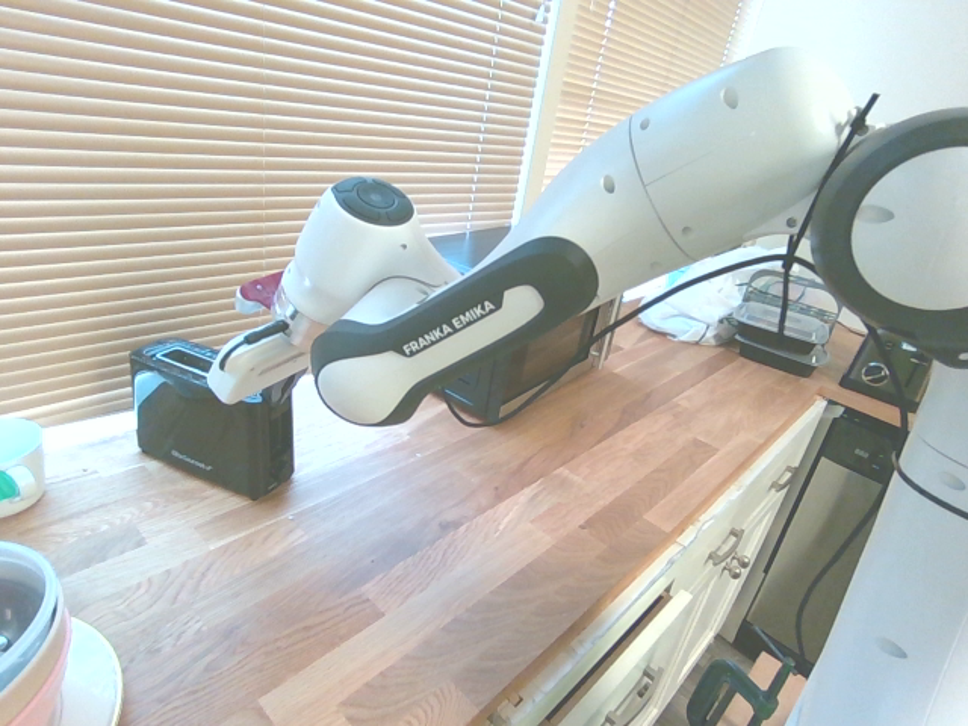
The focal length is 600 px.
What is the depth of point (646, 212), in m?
0.374
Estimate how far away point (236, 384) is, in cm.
58.3
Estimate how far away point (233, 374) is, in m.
0.574
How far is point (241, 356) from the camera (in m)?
0.569
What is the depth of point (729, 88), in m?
0.341
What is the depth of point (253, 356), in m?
0.571
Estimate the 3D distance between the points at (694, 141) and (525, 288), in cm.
13.2
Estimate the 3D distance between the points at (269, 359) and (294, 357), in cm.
4.8
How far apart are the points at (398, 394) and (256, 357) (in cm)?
18.6
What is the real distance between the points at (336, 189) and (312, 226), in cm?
3.7
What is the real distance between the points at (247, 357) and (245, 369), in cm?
1.2
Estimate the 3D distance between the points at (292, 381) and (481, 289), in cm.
39.0
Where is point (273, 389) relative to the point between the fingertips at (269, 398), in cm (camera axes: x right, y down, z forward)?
1.9, -1.3, -4.3
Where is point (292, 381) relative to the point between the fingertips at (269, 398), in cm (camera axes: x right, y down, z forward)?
3.8, -2.2, -3.1
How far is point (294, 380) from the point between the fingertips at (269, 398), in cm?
5.6
